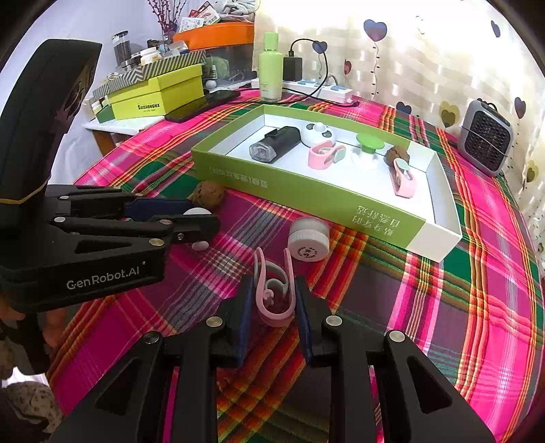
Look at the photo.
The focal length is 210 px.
From the look of it, the spot at pixel 240,125 is 9 inches from the camera.
Between the spot at pixel 417,180 and the spot at pixel 115,171, the greater distance from the camera belongs to the spot at pixel 115,171.
Comparing how far the spot at pixel 184,125 and the spot at pixel 322,223 are from the camera, the nearer is the spot at pixel 322,223.
The camera is separated from the spot at pixel 358,218 by 6 inches.
From where the picture was taken, the spot at pixel 440,290 is about 5 inches away.
